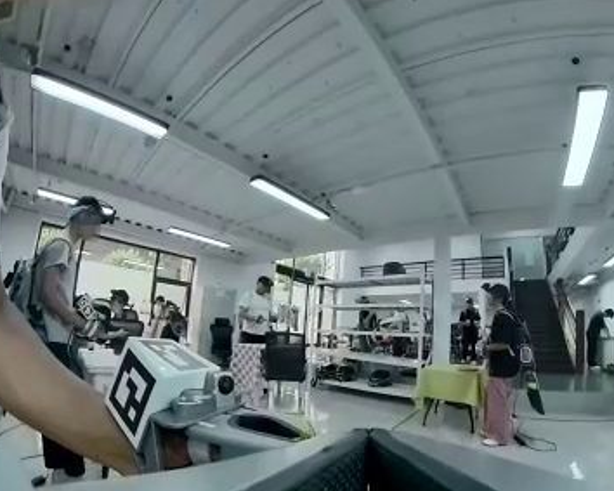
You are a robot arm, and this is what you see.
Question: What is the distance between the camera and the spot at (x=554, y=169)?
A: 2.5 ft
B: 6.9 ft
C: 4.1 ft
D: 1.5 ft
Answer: B

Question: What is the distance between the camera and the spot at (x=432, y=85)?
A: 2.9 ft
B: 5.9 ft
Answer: B

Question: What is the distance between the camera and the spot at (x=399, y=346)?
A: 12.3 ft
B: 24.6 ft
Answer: A

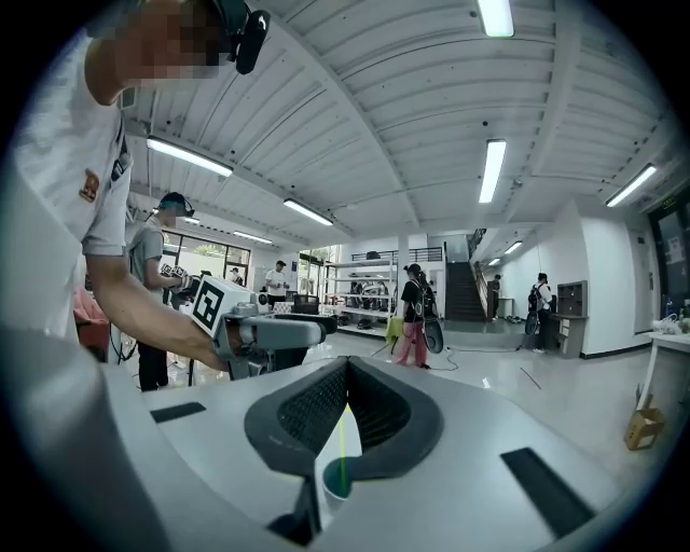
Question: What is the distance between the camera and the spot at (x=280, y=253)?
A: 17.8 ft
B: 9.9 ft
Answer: A

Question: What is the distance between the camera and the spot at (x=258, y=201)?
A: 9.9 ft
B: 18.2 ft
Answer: A

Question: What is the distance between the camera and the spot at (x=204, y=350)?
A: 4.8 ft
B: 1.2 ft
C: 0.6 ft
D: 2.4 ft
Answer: C

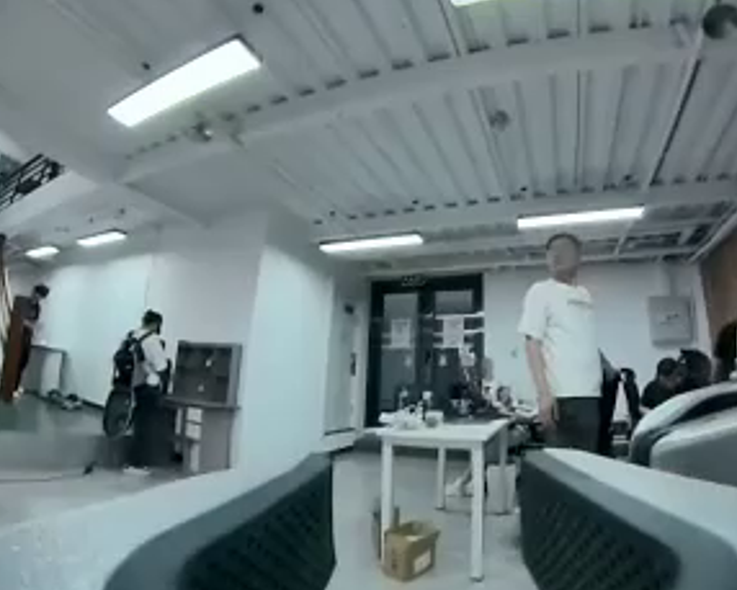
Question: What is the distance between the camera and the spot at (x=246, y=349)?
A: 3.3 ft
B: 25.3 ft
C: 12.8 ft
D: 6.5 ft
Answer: C

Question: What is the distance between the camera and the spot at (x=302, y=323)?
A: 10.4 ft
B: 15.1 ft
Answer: B

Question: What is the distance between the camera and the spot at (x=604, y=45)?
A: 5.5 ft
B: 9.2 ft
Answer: A

